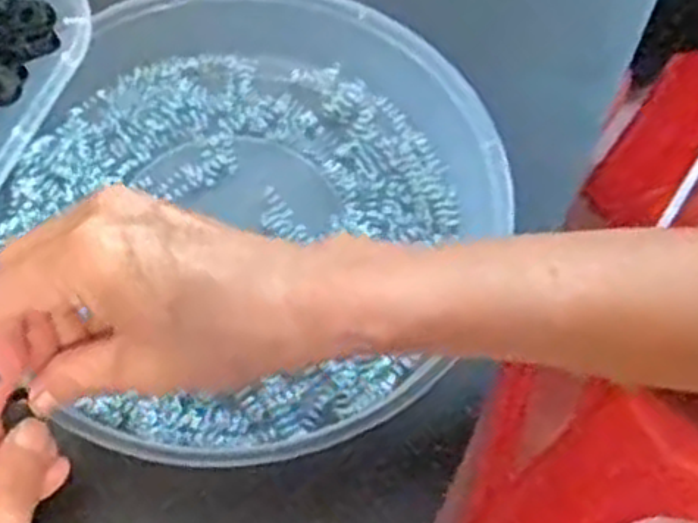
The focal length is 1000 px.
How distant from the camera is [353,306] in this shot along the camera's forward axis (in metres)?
0.327

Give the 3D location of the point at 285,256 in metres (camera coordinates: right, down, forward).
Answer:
(-0.022, -0.002, 0.333)

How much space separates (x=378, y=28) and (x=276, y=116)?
0.204 feet

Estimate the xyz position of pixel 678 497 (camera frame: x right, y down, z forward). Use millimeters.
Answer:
(229, 169, 749)

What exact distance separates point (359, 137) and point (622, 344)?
0.577 feet

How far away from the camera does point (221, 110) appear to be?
0.486 metres

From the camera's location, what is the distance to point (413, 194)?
0.462 metres

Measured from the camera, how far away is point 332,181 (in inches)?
18.44

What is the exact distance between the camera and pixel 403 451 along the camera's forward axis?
409 mm

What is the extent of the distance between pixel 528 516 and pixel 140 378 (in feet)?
2.439

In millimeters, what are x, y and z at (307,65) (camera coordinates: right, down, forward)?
(-22, -95, 493)

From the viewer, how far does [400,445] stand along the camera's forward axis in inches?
16.09

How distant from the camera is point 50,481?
1.207 feet

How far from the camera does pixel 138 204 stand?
0.318 meters

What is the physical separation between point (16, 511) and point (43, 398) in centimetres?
4.1

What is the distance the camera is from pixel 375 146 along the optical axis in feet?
1.560
